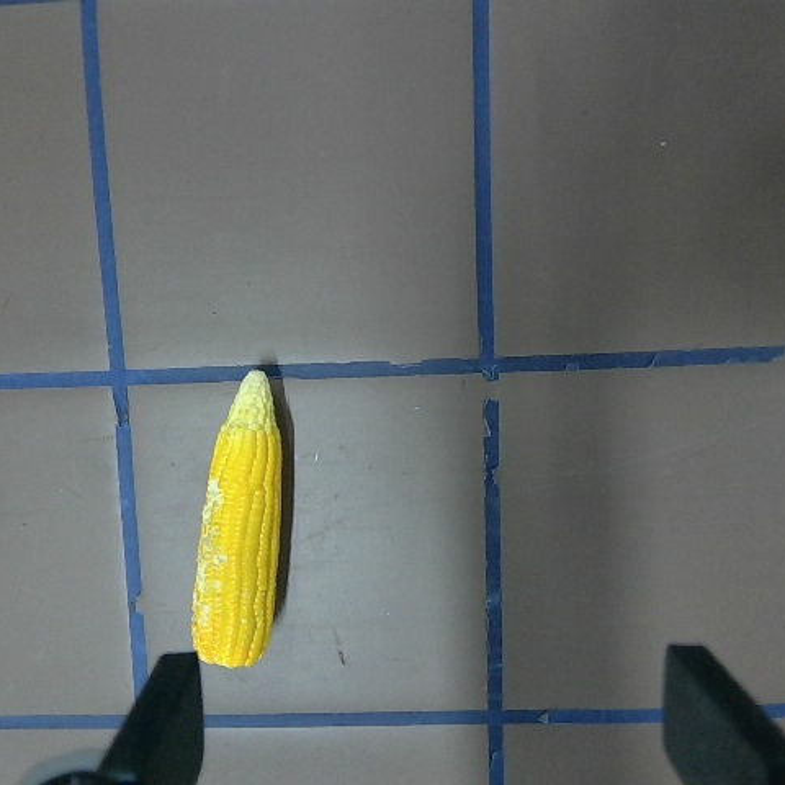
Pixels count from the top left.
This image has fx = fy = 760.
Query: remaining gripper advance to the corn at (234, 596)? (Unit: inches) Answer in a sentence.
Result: The along-axis distance from the fingertips to the corn at (234, 596) works out to 11.3 inches.
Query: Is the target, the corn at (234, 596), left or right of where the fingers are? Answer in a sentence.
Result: With the gripper as reference, the corn at (234, 596) sits to the left.
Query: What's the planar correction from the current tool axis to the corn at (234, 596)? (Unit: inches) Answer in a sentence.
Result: To line the gripper up with the corn at (234, 596) in its own frame, it should move 3.7 inches to the left and 3.8 inches down.
